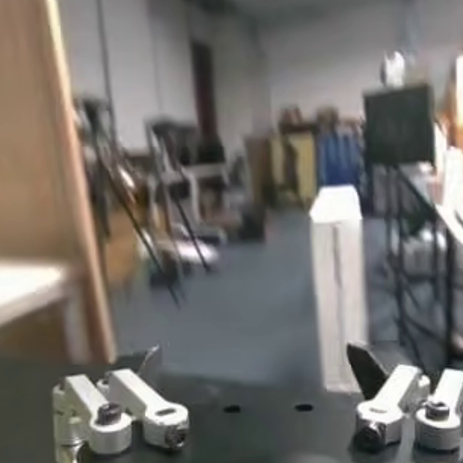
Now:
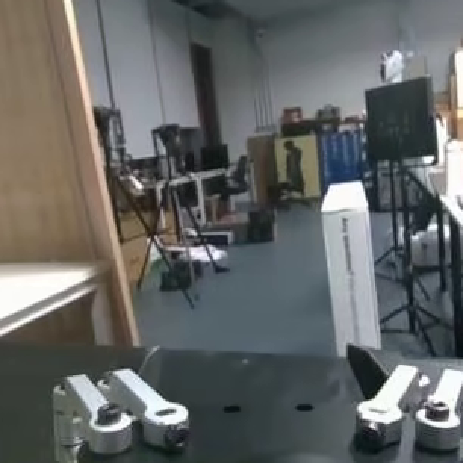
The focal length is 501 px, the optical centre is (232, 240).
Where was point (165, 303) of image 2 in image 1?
[152, 301]
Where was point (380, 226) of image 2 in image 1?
[373, 232]
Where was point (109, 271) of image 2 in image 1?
[85, 273]
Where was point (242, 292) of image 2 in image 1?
[231, 294]
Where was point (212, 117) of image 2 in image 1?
[210, 113]
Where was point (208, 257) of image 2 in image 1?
[198, 257]
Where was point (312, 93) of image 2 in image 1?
[311, 92]
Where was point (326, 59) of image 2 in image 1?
[327, 61]
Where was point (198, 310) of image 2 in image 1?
[185, 310]
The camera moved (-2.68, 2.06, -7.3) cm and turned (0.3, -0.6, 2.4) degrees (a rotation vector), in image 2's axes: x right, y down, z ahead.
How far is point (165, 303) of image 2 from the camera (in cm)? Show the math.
Match in image 1: (152, 301)
Lens distortion: small
With the camera's turn undone = (152, 301) rotated by (-0.3, 0.6, -2.4) degrees = (160, 307)
Parallax in x = 160 - 165 = -5 px, too small to triangulate
Estimated depth ~ 363.1 cm
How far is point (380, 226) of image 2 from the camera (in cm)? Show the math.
Match in image 1: (373, 232)
Lens distortion: small
With the camera's turn undone = (373, 232) rotated by (-0.3, 0.6, -2.4) degrees = (378, 229)
Parallax in y = 229 - 226 = 3 px, too small to triangulate
Estimated depth ~ 547.7 cm
